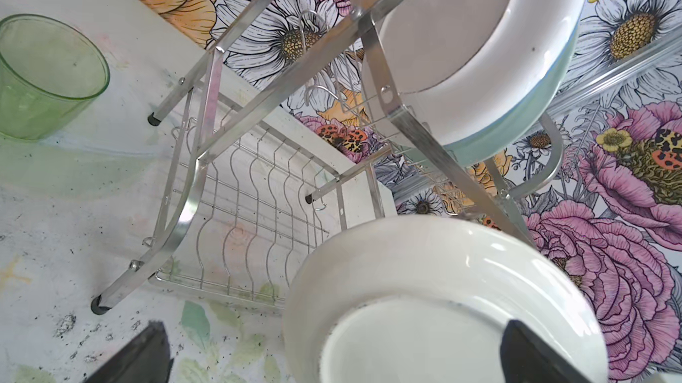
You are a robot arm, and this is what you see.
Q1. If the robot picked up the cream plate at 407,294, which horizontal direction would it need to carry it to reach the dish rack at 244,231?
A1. Left.

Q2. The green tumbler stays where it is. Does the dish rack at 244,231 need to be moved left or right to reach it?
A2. Left.

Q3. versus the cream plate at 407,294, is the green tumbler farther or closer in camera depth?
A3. Farther.

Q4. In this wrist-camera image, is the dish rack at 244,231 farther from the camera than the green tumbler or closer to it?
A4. Farther.

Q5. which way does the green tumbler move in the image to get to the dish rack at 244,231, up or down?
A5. Down.

